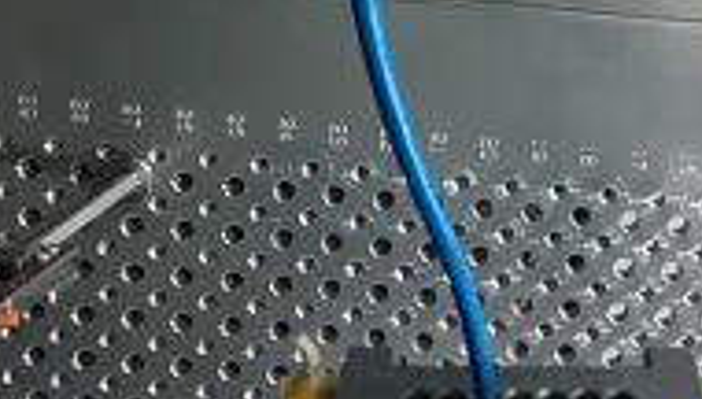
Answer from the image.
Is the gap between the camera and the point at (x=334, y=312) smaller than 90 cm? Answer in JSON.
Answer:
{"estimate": true}
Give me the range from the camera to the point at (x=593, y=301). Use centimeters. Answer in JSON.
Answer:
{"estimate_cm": 44.9}
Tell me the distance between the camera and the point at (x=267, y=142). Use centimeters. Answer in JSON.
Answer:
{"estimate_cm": 44.9}
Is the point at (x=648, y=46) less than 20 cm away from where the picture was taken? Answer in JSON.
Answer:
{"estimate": false}
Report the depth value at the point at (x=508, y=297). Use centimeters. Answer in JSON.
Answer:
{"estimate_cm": 45.3}
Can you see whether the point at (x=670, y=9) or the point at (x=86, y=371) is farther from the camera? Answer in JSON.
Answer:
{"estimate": "point at (x=86, y=371)"}
